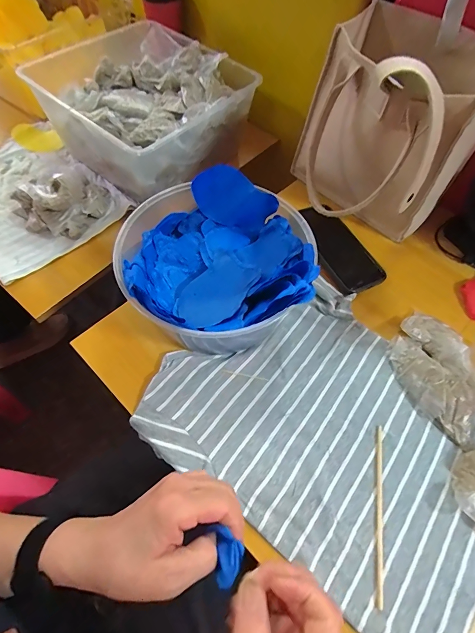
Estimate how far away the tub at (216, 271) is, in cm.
42.7
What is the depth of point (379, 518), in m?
0.355
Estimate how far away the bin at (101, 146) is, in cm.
63.2
